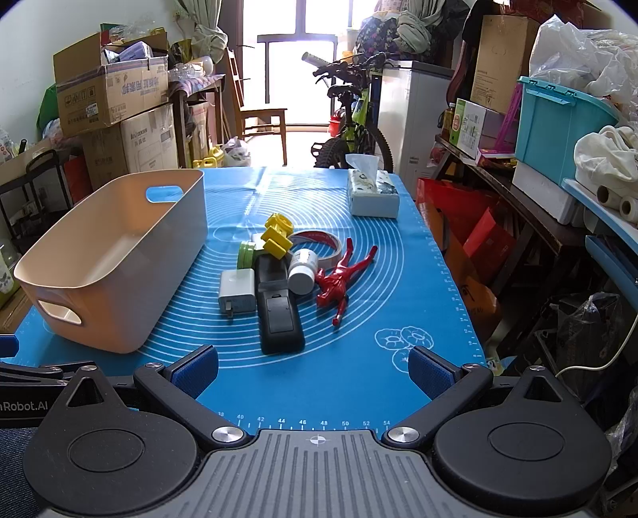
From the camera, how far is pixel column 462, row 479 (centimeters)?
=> about 4.1 cm
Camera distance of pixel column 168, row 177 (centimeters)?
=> about 42.7 cm
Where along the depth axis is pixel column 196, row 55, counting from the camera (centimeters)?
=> about 137.8 cm
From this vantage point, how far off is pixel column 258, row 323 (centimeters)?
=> about 34.0 cm
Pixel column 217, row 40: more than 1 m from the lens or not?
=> yes
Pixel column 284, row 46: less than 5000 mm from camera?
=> yes
